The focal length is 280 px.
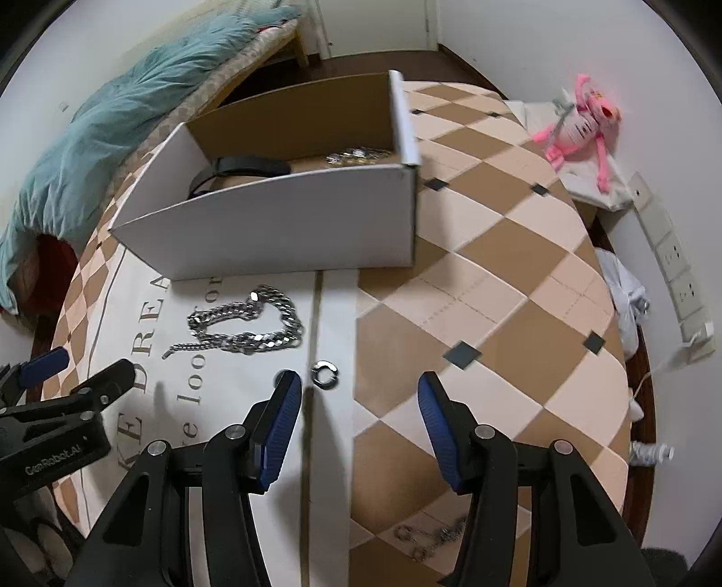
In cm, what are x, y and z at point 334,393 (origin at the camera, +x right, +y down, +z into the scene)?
(-1.2, 4.2, 13.1)

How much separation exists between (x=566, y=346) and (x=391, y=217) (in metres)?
0.116

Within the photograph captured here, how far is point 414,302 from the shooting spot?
144 millimetres

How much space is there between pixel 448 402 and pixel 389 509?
0.066m

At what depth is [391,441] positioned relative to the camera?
11.7cm

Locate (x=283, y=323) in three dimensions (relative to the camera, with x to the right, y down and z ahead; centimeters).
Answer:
(-4.2, 0.9, 15.0)

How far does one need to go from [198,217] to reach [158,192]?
0.088m

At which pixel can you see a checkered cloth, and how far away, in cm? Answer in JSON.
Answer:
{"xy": [497, 280], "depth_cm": 14.2}

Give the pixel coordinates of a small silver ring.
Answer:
[324, 368]

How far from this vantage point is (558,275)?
13.6 centimetres

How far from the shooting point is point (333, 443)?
121 millimetres

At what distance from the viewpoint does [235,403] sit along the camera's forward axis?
0.442 ft

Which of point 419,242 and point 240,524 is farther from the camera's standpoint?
point 419,242

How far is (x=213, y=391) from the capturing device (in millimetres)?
139

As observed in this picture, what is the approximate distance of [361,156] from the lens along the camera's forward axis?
0.637 ft

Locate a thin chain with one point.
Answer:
(429,535)

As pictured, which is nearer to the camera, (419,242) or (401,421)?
(401,421)

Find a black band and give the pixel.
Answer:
(246,166)

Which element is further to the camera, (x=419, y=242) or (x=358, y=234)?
(x=419, y=242)

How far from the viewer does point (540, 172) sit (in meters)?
0.173

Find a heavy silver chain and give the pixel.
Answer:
[246, 321]

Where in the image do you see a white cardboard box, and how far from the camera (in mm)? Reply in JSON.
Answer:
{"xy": [289, 230], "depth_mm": 128}

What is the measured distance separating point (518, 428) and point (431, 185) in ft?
0.529
